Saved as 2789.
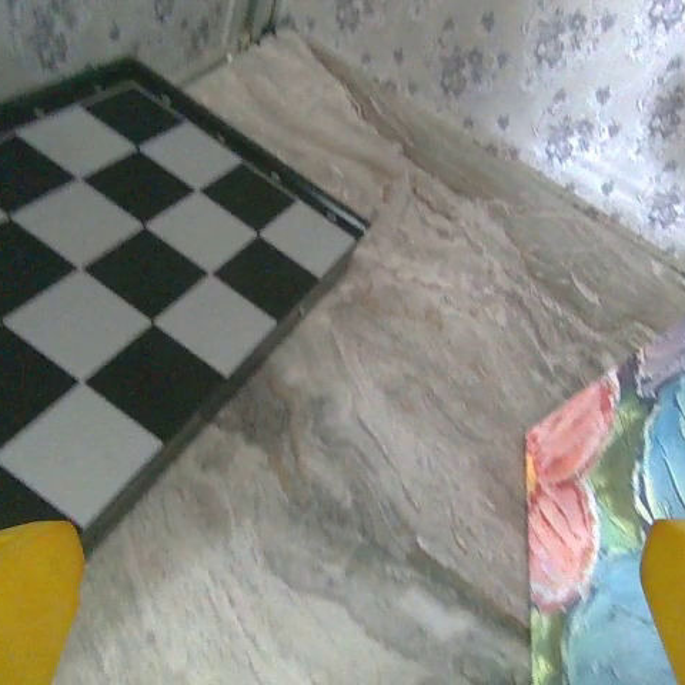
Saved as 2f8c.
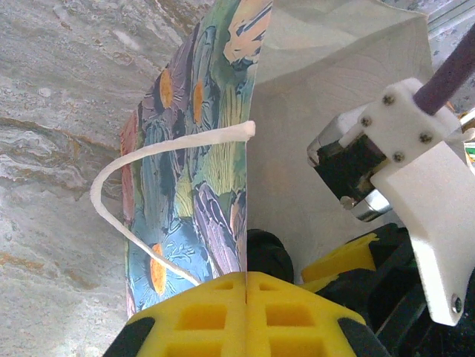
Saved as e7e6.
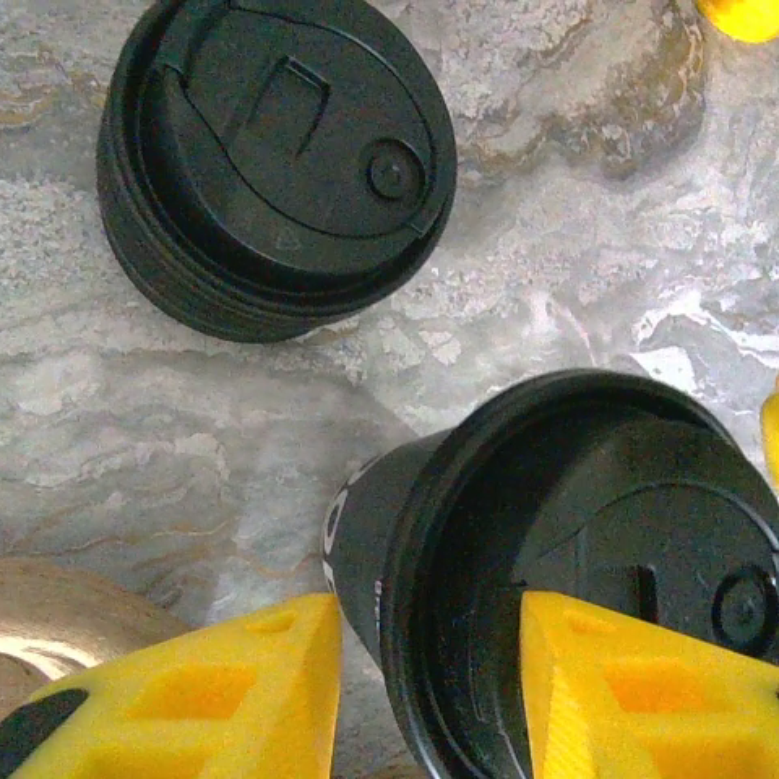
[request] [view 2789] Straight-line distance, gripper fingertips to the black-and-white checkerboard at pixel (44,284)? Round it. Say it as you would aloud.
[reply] Twenty centimetres
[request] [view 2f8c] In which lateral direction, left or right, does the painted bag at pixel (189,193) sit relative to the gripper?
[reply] Left
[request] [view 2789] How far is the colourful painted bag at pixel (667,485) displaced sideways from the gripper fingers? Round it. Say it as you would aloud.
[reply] Twelve centimetres to the right
